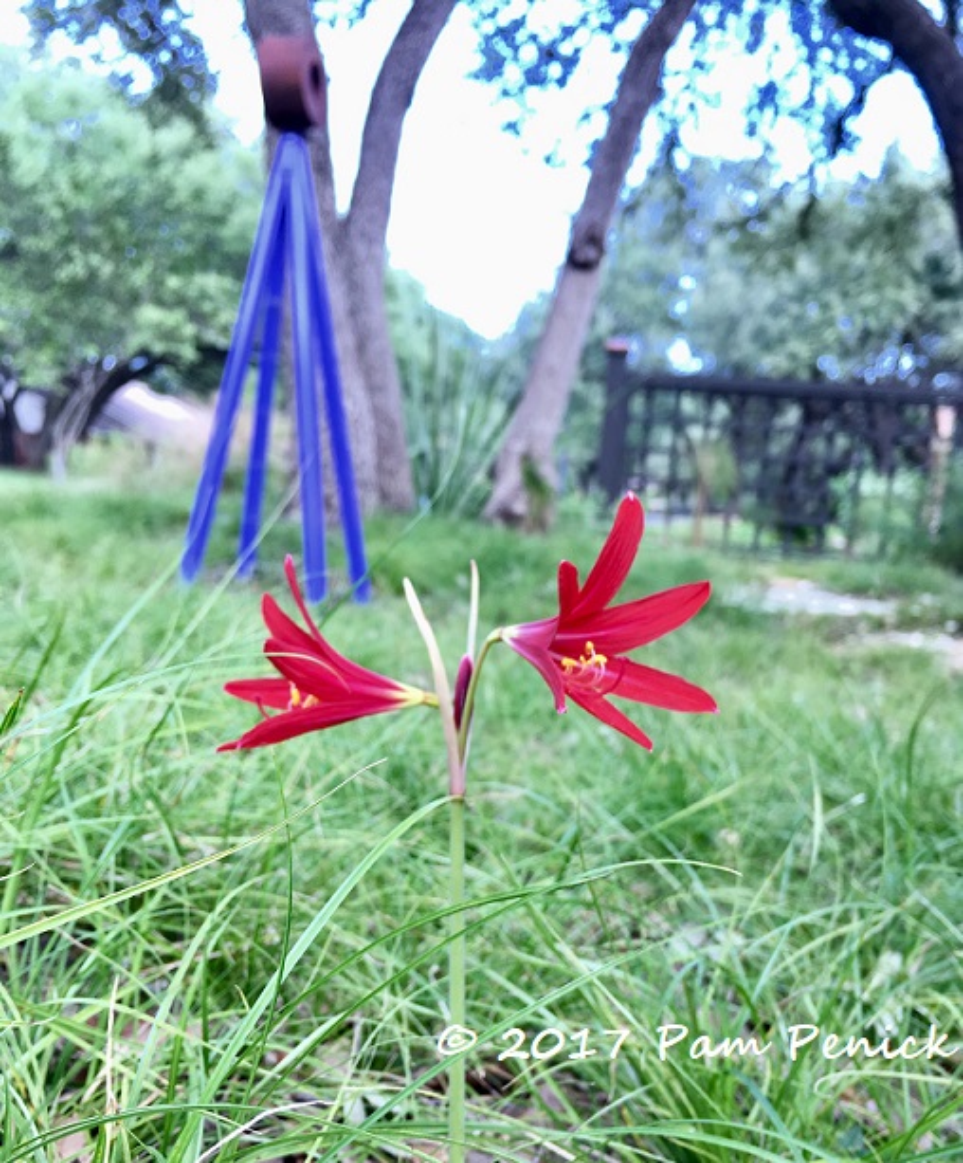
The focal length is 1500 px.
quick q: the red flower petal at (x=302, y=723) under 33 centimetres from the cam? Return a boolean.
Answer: False
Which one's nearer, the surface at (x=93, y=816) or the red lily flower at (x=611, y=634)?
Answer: The red lily flower at (x=611, y=634)
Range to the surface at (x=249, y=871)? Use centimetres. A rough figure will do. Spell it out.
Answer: Sixty-one centimetres
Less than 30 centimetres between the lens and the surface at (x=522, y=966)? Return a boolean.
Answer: False
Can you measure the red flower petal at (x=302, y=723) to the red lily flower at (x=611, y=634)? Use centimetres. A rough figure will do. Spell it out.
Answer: Nine centimetres
